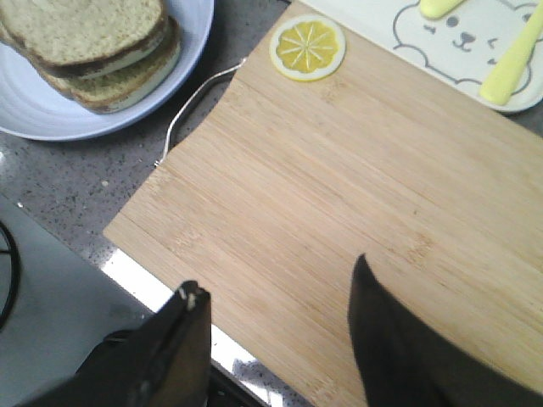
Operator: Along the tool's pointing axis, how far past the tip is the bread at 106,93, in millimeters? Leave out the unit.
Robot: 232
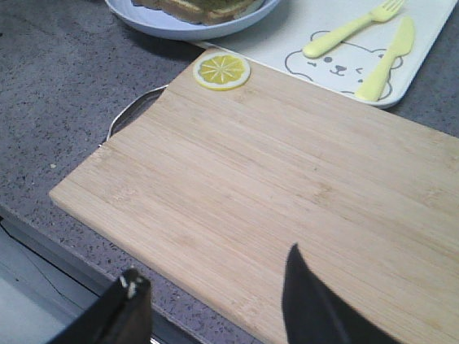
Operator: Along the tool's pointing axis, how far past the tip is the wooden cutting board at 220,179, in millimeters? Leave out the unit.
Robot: 215
